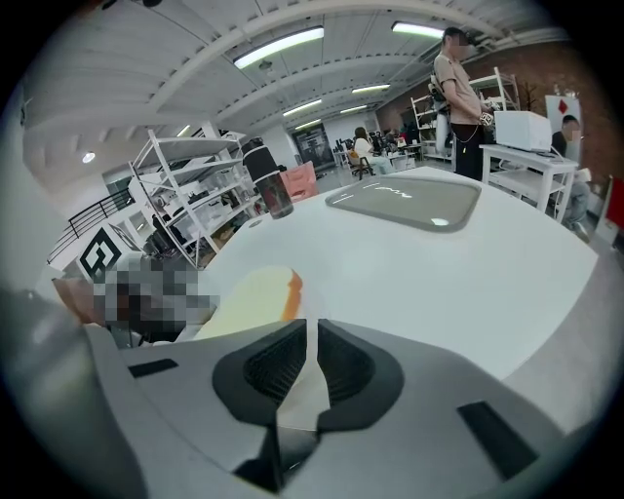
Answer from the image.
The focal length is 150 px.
(1) Q: distance between the surface at (414,237) and the surface at (252,211), in metres? Just the number.
Solution: 3.67
(2) How far does the surface at (262,154) lie from the point of view of this shot, in metres? Just the number.
Solution: 0.38
(3) Which of the surface at (374,163) and the surface at (252,211) is at the front, depth-wise?
Solution: surface at (374,163)
(4) For this image, is the surface at (252,211) less than 5 m away from the camera? (yes/no)
Solution: Yes
(5) Tell which is farther away: the surface at (414,237) or the surface at (197,265).
Solution: surface at (197,265)
(6) Tell me the distance between the camera and the surface at (424,191). I need it in metres. Just the number.
Solution: 0.29
